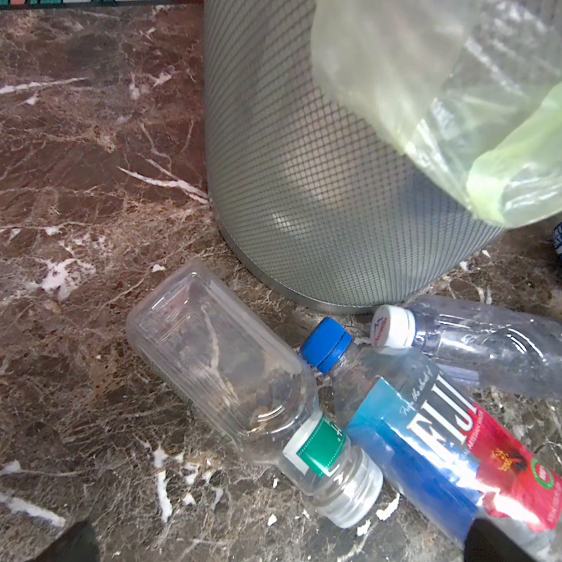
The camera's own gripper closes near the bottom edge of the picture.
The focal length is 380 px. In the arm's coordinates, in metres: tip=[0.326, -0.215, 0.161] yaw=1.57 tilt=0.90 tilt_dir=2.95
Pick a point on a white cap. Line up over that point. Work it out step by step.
White cap: at (395, 320)
Spot straight below the gripper: (217, 519)
Gap right in the image ≈ 0.106 m
Gap up in the image ≈ 0.110 m
Image right, in the arm's axes = (cos(yaw), sin(yaw)) = (cos(1.57), sin(1.57)) = (0.001, 1.000)
Image up, in the arm's axes = (-sin(yaw), cos(yaw)) = (-1.000, 0.001)
Move = gap right × image right + gap up × image up = 0.106 × (0.001, 1.000) + 0.110 × (-1.000, 0.001) = (-0.110, 0.106) m
New position = tip + move = (0.326, -0.215) + (-0.110, 0.106) = (0.216, -0.109) m
Length of the move = √((-0.110)² + 0.106²) = 0.153 m
Lined up before the move (within 0.02 m)? 0.153 ≥ 0.02, so no
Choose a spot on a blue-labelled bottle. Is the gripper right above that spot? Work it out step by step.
Blue-labelled bottle: at (451, 458)
Spot straight below the gripper: (217, 519)
Gap right in the image ≈ 0.117 m
Gap up in the image ≈ 0.027 m
Image right, in the arm's axes = (cos(yaw), sin(yaw)) = (cos(1.57), sin(1.57)) = (0.001, 1.000)
Image up, in the arm's axes = (-sin(yaw), cos(yaw)) = (-1.000, 0.001)
Move = gap right × image right + gap up × image up = 0.117 × (0.001, 1.000) + 0.027 × (-1.000, 0.001) = (-0.027, 0.117) m
New position = tip + move = (0.326, -0.215) + (-0.027, 0.117) = (0.299, -0.098) m
Length of the move = √((-0.027)² + 0.117²) = 0.120 m
Lined up (within 0.02 m)? 0.120 ≥ 0.02, so no
